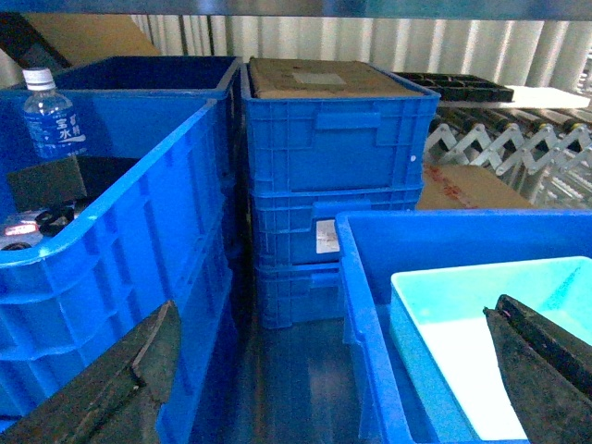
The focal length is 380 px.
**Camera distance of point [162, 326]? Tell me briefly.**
Estimated at 8.4 centimeters.

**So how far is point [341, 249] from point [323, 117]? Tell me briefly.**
Straight line: 22.2 centimeters.

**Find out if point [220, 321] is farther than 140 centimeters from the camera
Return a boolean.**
false

